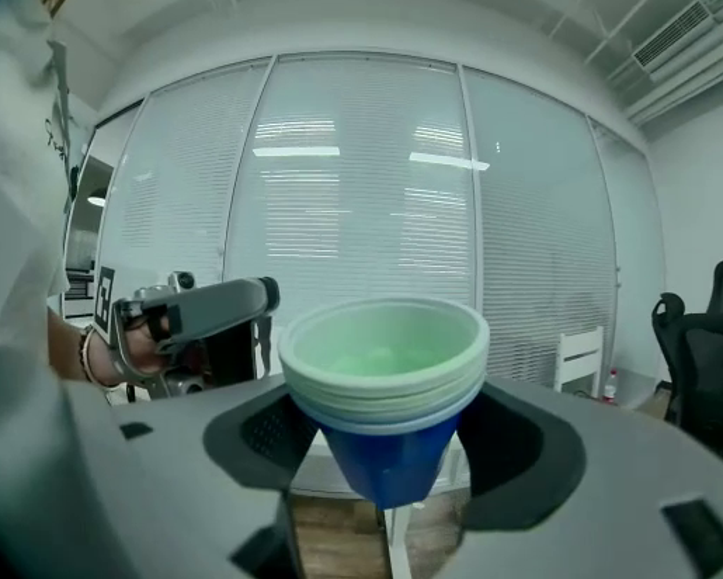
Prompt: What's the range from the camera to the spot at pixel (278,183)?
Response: 83.7 cm.

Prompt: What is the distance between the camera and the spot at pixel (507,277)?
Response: 81.9 cm.

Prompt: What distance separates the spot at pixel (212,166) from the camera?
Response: 83.9 cm.

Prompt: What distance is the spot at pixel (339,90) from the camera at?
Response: 82.0 cm.

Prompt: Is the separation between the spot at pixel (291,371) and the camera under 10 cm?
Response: Yes.

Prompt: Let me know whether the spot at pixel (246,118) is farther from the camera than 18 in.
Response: Yes.

